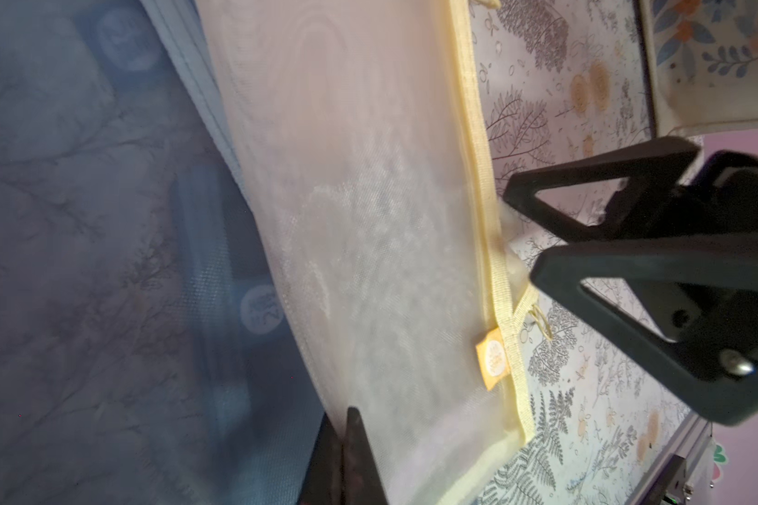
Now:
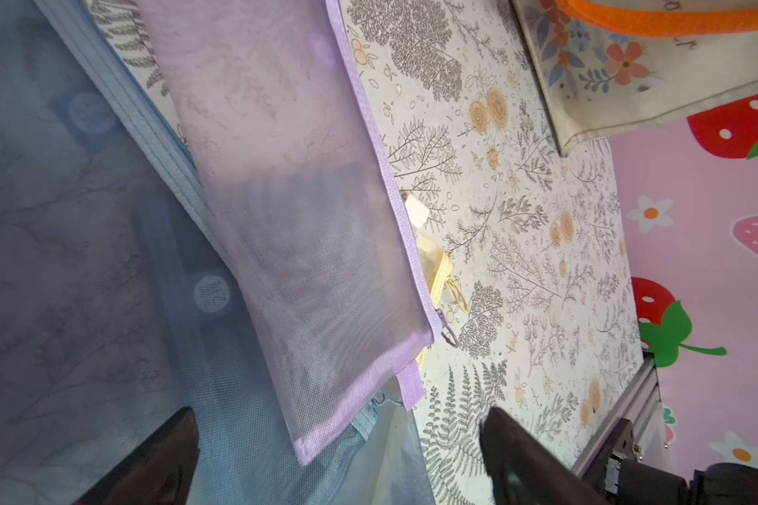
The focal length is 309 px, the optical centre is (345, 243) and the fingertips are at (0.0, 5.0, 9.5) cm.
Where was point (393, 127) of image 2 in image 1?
[488, 97]
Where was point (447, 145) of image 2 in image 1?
[543, 127]
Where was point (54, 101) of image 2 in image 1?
[79, 14]
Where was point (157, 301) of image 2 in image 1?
[192, 305]
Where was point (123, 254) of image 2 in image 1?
[155, 235]
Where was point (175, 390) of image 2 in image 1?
[209, 418]
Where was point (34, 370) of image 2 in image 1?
[30, 385]
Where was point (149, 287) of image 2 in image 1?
[185, 283]
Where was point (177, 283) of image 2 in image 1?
[220, 285]
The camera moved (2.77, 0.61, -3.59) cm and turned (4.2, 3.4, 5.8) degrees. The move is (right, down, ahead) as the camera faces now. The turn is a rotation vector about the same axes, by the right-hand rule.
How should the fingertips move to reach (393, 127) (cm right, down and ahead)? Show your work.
In image 1: (488, 97)
Lens distortion: small
With the camera's turn undone = (488, 97) rotated by (-4.2, -3.4, -5.8) degrees = (449, 115)
Disparity in x = 449 - 393 = 56 px
Pixels from centre = 449 - 345 = 104 px
Depth = (focal length * move right - pixels from centre * move ahead) / disparity = (309 * 2.77 - 104 * (-3.59)) / 56 = (855.93 - (-373.36)) / 56 = 1229.29 / 56 = 22.0 cm
Right of the camera ~ 3.4 cm
Down from the camera ~ -7.8 cm
From the fingertips = (right, down, depth) - fingertips = (3.4, -7.8, 22.0) - (0.0, 5.0, 9.5) = (3.4, -12.8, 12.5) cm
Would the fingertips close on that exact spot? no
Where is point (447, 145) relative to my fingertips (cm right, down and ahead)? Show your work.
In image 1: (543, 127)
Lens distortion: small
With the camera's turn undone = (543, 127) rotated by (-4.2, -3.4, -5.8) degrees = (503, 138)
Disparity in x = 503 - 447 = 56 px
Pixels from centre = 503 - 345 = 158 px
Depth = (focal length * move right - pixels from centre * move ahead) / disparity = (309 * 2.77 - 158 * (-3.59)) / 56 = (855.93 - (-567.22)) / 56 = 1423.15 / 56 = 25.4 cm
Right of the camera ~ 8.4 cm
Down from the camera ~ -7.6 cm
From the fingertips = (right, down, depth) - fingertips = (8.4, -7.6, 25.4) - (0.0, 5.0, 9.5) = (8.4, -12.6, 15.9) cm
Would the fingertips close on that exact spot? no
